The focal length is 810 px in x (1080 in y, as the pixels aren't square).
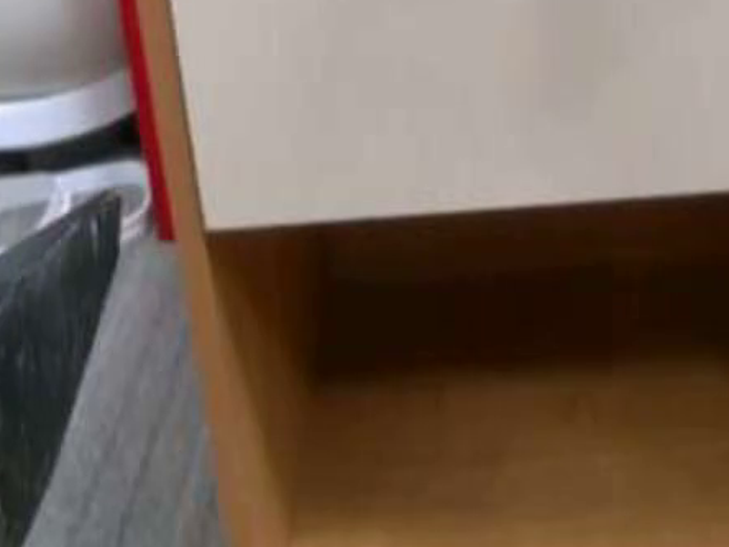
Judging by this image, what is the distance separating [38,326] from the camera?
0.100 m

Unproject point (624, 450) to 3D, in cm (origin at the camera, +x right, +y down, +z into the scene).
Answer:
(16.9, 8.5, 52.2)

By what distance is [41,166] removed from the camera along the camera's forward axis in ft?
3.315

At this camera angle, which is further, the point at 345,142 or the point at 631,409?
the point at 631,409

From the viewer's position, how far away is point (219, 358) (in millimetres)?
356

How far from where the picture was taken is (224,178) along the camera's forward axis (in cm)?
31.6

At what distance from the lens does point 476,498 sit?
0.507m

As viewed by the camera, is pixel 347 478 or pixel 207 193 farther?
pixel 347 478

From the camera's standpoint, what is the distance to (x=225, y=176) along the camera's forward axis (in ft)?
1.038

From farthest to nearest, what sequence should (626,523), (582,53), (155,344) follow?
(155,344) → (626,523) → (582,53)

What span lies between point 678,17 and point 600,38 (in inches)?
1.11

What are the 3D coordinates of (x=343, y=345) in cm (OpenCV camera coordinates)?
(-1.5, 4.1, 62.4)

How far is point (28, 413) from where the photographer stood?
98 millimetres

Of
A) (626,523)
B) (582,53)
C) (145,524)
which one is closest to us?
(582,53)

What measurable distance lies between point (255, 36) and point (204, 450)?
426 millimetres

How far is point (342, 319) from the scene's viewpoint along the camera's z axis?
2.124 ft

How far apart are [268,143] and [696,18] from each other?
0.530 feet

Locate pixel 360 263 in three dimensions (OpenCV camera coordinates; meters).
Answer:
(-0.003, -0.007, 0.680)

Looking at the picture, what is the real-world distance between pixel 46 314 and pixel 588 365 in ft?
1.719

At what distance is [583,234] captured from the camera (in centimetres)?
66.2

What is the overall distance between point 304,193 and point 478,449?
0.264 meters

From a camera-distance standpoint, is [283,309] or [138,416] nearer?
[283,309]

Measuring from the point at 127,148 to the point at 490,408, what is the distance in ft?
2.075
